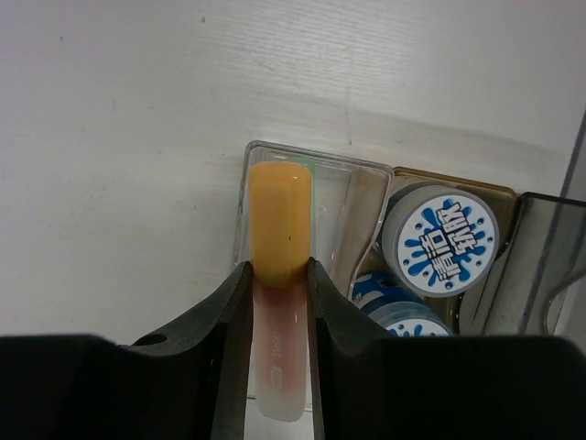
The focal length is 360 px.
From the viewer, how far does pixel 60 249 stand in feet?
0.823

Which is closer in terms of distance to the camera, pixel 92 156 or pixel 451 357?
pixel 451 357

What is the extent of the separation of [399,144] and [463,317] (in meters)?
0.157

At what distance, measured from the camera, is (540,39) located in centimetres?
25.4

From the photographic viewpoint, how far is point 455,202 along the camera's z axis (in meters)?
0.197

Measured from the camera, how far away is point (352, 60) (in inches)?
9.51

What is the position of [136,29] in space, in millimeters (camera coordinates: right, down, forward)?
(-98, -119, 221)

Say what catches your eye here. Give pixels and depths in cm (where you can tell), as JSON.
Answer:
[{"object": "smoky translucent wall", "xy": [549, 266], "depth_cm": 26.8}, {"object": "clear plastic box", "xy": [343, 167]}, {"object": "adjoining wooden box", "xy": [458, 180]}, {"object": "pink-orange marker", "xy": [279, 220], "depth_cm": 13.2}]

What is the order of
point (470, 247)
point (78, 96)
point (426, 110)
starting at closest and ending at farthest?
point (470, 247) < point (78, 96) < point (426, 110)

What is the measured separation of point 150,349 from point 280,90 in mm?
211

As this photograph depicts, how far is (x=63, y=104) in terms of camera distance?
0.745ft

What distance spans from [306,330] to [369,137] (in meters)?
0.153

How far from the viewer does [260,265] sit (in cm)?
14.0

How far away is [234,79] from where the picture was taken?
0.236 meters

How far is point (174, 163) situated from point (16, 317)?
163mm

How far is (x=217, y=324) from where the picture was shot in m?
0.084

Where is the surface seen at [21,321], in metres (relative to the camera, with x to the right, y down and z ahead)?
(-0.199, 0.072, 0.261)

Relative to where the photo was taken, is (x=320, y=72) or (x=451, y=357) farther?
(x=320, y=72)
